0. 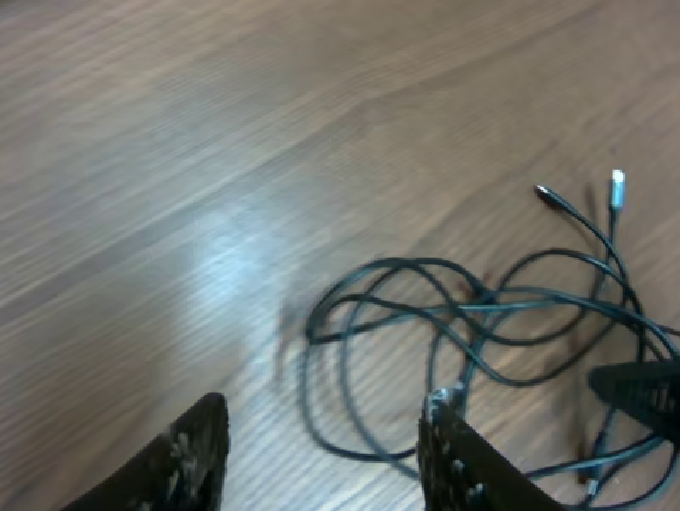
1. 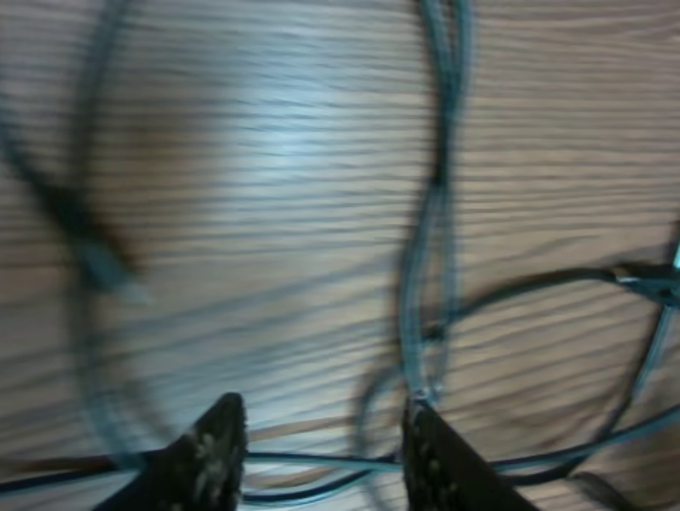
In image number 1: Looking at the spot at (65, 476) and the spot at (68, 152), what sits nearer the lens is the spot at (68, 152).
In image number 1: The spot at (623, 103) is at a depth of 18.9 cm.
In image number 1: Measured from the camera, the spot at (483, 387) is 20.2 cm away.
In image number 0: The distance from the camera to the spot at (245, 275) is 30.1 cm.
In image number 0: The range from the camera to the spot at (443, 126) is 36.2 cm.
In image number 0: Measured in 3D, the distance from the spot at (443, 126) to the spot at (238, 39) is 16.5 cm.
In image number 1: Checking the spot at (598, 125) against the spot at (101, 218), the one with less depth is the spot at (101, 218).
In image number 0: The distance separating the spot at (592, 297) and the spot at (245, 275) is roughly 28.6 cm.
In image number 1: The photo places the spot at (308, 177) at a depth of 15.9 cm.
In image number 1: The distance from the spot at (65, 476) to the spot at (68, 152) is 11.2 cm.
